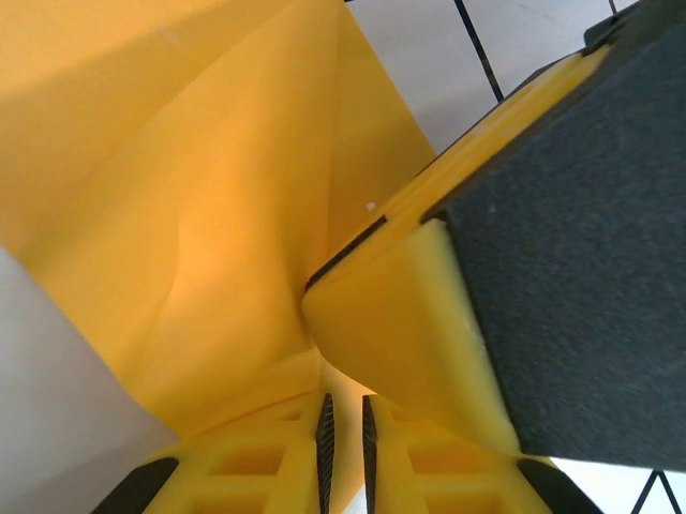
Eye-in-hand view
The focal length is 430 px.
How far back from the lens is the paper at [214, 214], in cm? approximately 8.9 cm
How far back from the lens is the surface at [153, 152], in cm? approximately 8.4 cm
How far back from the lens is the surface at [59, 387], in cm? approximately 7.3 cm
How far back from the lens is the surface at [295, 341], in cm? approximately 9.5 cm
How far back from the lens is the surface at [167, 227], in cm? approximately 8.4 cm
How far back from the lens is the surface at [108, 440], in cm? approximately 7.5 cm
